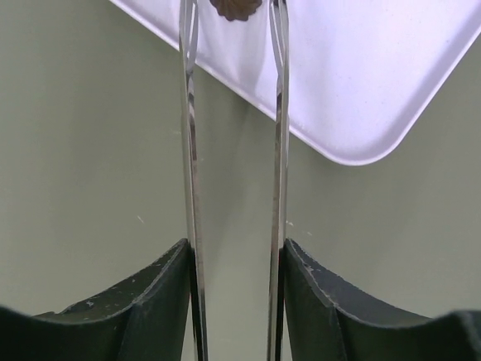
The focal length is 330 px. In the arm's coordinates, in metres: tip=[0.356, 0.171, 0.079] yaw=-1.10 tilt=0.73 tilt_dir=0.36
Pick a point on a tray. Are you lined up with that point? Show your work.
Tray: at (372, 60)
Going straight down, the gripper lands at: (228, 218)
Gap right in the picture: about 0.088 m
Gap up in the picture: about 0.101 m
Picture right, in the arm's axes = (cos(yaw), sin(yaw)) = (cos(-1.10), sin(-1.10)) = (0.454, -0.891)
Picture up, in the arm's axes = (-sin(yaw), cos(yaw)) = (0.891, 0.454)
Move = gap right * picture right + gap up * picture up = 0.088 * (0.454, -0.891) + 0.101 * (0.891, 0.454) = (0.130, -0.033) m
Goal = tip + move = (0.356, 0.171) + (0.130, -0.033) = (0.486, 0.138) m
Length of the move = sqrt(0.130^2 + (-0.033)^2) = 0.134 m
Lined up (within 0.02 m)? 0.134 >= 0.02, so no
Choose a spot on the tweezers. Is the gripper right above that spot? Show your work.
Tweezers: at (189, 18)
Going straight down, the gripper lands at: (228, 218)
Gap right in the picture: about -0.024 m
Gap up in the picture: about 0.119 m
Picture right, in the arm's axes = (cos(yaw), sin(yaw)) = (cos(-1.10), sin(-1.10)) = (0.454, -0.891)
Picture up, in the arm's axes = (-sin(yaw), cos(yaw)) = (0.891, 0.454)
Move = gap right * picture right + gap up * picture up = -0.024 * (0.454, -0.891) + 0.119 * (0.891, 0.454) = (0.095, 0.075) m
Goal = tip + move = (0.356, 0.171) + (0.095, 0.075) = (0.451, 0.246) m
Length of the move = sqrt(0.095^2 + 0.075^2) = 0.121 m
Lined up (within 0.02 m)? 0.121 >= 0.02, so no
